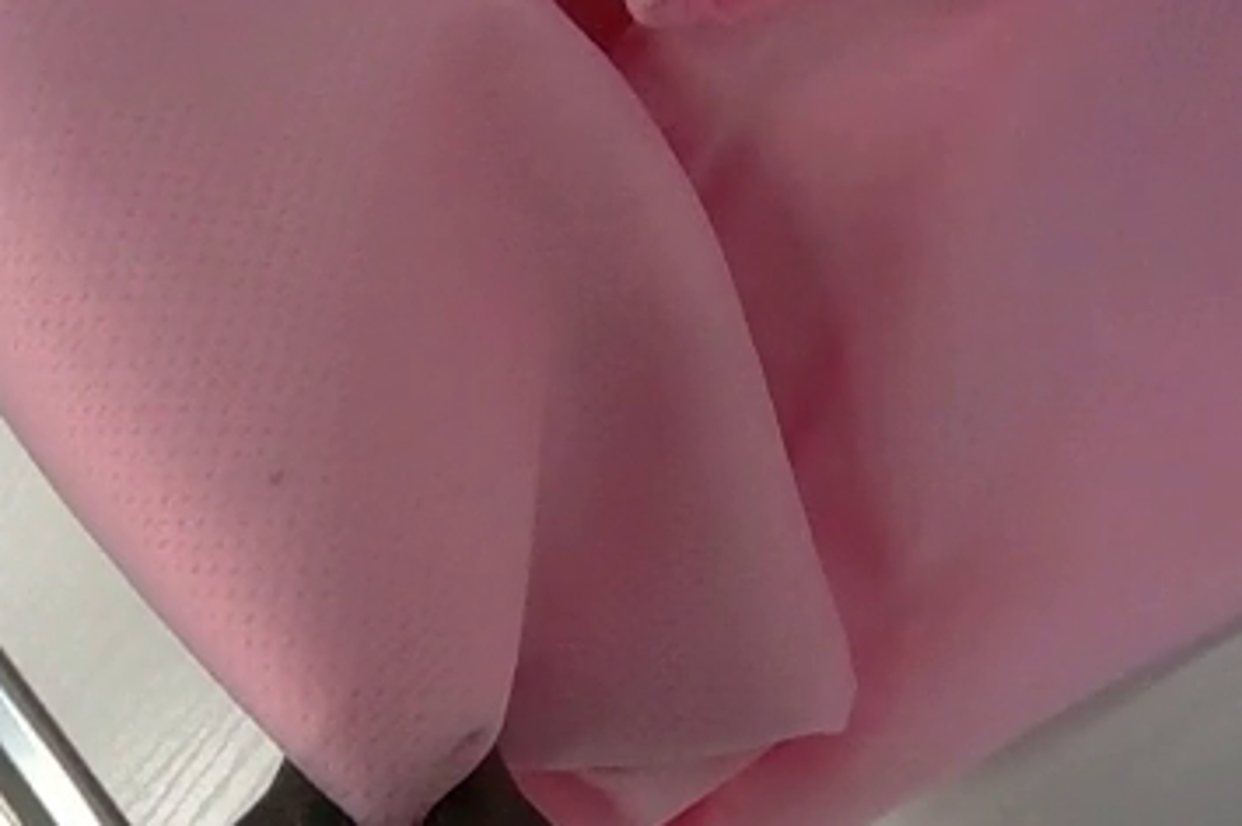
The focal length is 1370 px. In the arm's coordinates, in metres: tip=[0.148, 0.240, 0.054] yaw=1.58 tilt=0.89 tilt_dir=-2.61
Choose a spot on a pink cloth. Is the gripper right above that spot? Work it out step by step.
Pink cloth: at (708, 239)
Spot straight below the gripper: (583, 635)
Gap right in the picture ≈ 0.022 m
Gap up in the picture ≈ 0.052 m
Picture right, in the arm's axes = (cos(yaw), sin(yaw)) = (cos(1.58), sin(1.58)) = (-0.009, 1.000)
Picture up, in the arm's axes = (-sin(yaw), cos(yaw)) = (-1.000, -0.009)
Move = gap right · picture right + gap up · picture up = 0.022 · (-0.009, 1.000) + 0.052 · (-1.000, -0.009) = (-0.052, 0.022) m
New position = tip + move = (0.148, 0.240) + (-0.052, 0.022) = (0.096, 0.262) m
Distance to move = √((-0.052)² + 0.022²) = 0.056 m
Lined up (within 0.02 m)? 0.056 ≥ 0.02, so no
